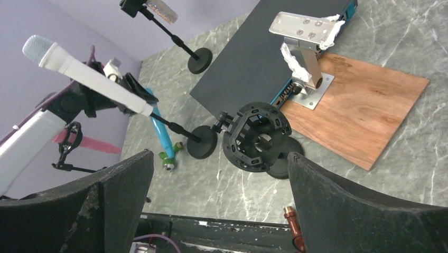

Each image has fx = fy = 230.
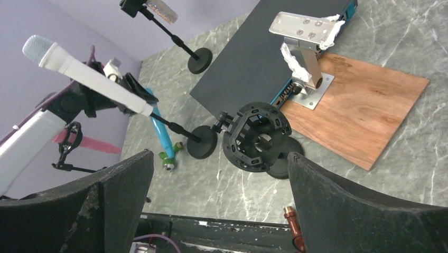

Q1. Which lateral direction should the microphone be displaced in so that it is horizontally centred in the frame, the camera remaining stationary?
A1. right

